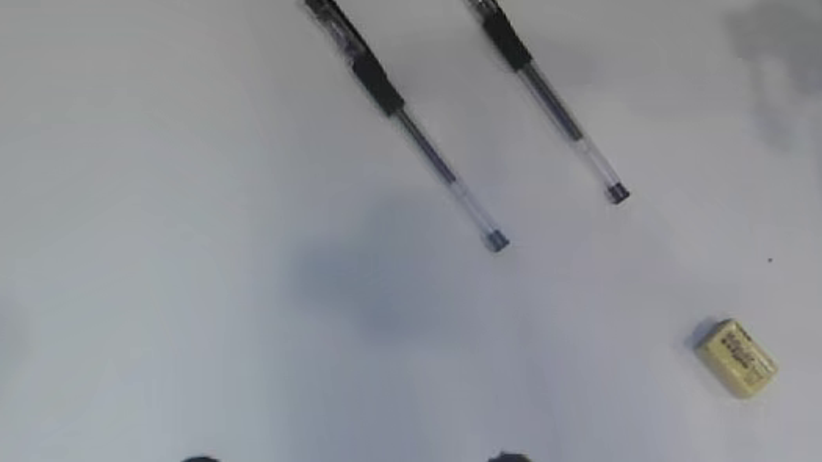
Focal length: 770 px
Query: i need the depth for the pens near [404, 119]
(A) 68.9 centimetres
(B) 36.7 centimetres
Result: B
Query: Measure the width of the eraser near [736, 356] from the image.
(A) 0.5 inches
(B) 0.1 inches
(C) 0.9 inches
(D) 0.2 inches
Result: C
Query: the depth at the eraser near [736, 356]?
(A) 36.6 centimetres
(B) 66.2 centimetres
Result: A
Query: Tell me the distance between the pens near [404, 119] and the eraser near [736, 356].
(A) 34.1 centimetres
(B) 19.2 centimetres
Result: B
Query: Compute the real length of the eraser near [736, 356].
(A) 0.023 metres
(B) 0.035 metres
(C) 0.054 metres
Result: B
